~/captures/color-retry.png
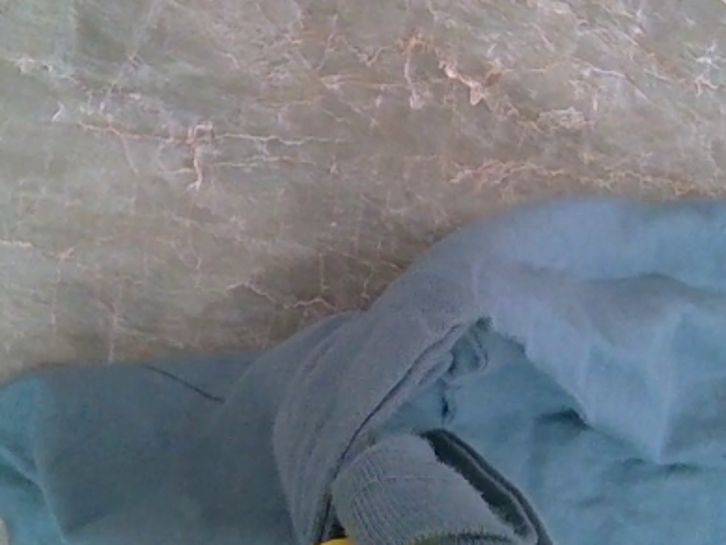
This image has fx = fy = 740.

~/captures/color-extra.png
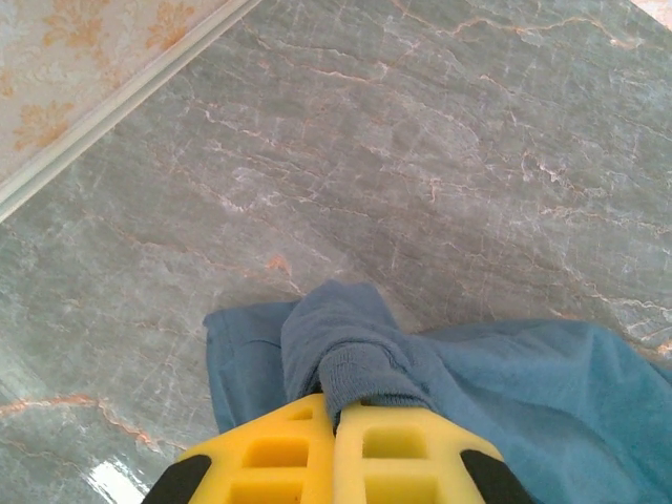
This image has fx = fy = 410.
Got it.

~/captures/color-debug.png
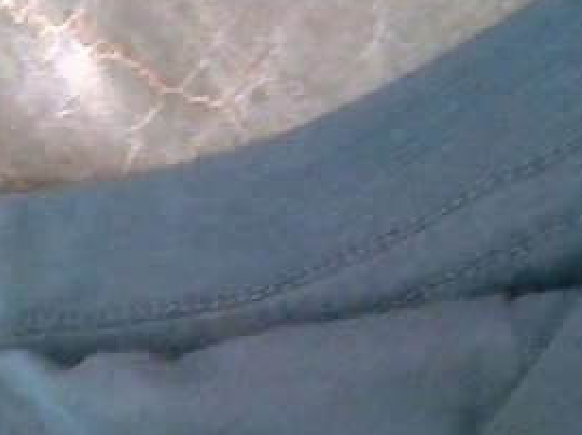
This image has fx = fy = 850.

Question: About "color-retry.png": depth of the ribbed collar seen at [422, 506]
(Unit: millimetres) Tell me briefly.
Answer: Estimated at 82 mm.

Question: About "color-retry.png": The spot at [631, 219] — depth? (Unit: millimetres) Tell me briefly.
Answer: 298 mm.

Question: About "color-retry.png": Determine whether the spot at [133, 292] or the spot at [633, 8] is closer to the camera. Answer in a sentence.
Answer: The spot at [133, 292] is closest.

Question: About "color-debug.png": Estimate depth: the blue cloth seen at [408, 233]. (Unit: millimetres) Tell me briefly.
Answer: About 97 mm.

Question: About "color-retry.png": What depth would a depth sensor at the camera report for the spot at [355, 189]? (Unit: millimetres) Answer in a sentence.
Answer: I'd estimate 268 mm.

